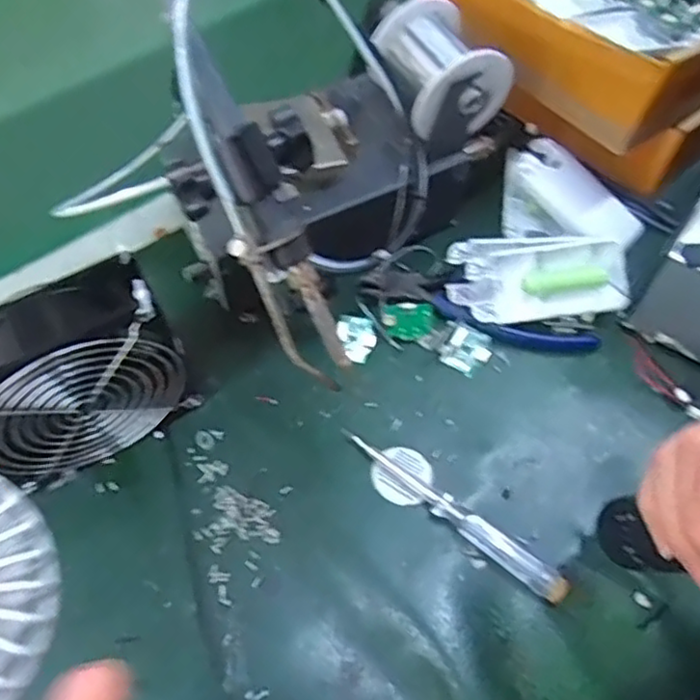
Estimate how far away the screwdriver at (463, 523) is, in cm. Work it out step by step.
Edge pixels: (347, 437), (567, 594)
True size parallel to the image plane ≈ 15.1 cm
Size in pixels = √((567 - 347)² + (594 - 437)²) = 270 px
Focal length ≈ 670 px
Distance = focal length · true size / size in pixels = 670 · 15.1 / 270 = 37.5 cm
